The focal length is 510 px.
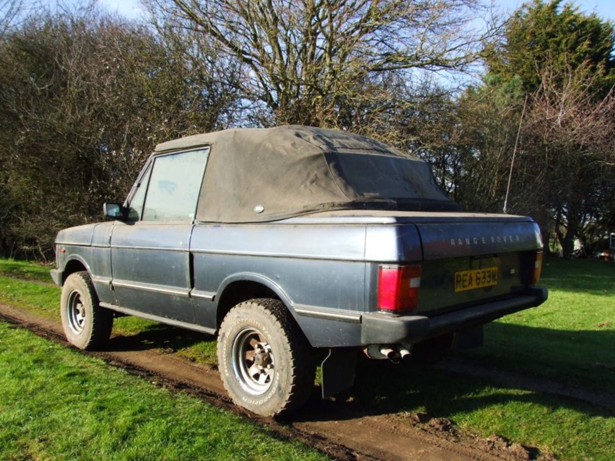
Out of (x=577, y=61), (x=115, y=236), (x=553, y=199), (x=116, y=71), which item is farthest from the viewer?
(x=577, y=61)

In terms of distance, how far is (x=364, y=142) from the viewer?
487 cm

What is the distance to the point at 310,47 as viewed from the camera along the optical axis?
13447 millimetres

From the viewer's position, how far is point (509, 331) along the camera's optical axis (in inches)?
261

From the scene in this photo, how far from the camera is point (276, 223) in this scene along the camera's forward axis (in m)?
3.77

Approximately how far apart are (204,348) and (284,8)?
10.2 metres

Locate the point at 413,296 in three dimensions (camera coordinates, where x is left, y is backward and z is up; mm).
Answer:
(-648, -3119, -405)

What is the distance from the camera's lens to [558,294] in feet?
36.1

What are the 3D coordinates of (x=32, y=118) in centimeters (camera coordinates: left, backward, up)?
(681, -1247, 276)

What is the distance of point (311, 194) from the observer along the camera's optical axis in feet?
12.9

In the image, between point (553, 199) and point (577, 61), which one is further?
point (577, 61)

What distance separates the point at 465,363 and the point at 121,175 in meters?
10.1

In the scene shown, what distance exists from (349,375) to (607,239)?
1271 inches

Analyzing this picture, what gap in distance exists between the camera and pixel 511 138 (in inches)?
590

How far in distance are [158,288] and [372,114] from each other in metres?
9.08

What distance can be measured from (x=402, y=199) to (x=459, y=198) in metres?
11.2

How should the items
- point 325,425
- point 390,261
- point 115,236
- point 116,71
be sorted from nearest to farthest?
1. point 390,261
2. point 325,425
3. point 115,236
4. point 116,71

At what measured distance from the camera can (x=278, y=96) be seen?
1328cm

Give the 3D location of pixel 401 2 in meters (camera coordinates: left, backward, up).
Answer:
(-2.31, -12.49, 5.59)

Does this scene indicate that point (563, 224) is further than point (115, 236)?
Yes

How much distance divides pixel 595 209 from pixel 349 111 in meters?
19.8

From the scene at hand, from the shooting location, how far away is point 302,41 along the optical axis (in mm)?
13312
